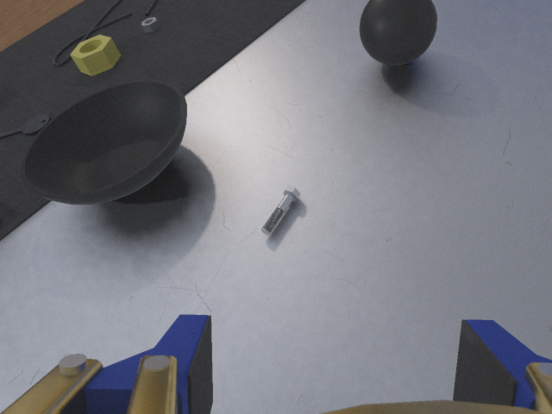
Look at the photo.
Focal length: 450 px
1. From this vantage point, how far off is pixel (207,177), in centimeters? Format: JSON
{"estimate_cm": 31.1}
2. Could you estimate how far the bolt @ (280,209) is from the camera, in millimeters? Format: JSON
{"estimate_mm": 265}
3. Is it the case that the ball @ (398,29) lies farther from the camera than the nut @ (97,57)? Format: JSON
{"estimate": false}
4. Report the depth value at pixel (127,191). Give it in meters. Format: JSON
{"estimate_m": 0.286}
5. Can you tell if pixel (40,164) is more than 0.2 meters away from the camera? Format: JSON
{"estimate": true}
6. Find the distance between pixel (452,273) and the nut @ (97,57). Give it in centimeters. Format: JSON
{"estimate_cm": 38.7}
